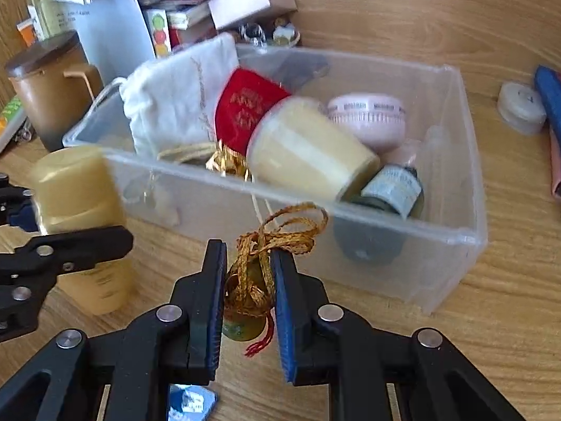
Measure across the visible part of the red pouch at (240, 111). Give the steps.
Real size ≈ 6.4 cm
Edges: (218, 140), (266, 78)
Apparent size = √((266 - 218)² + (140 - 78)²) = 78 px
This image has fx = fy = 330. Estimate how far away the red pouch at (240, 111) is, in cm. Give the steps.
Distance = focal length · real size / apparent size = 330 · 6.4 / 78 = 27.1 cm
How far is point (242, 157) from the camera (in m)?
0.238
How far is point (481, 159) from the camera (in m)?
0.238
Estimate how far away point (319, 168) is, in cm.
18.2
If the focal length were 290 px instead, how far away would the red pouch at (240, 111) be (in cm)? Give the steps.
Distance = focal length · real size / apparent size = 290 · 6.4 / 78 = 23.8 cm
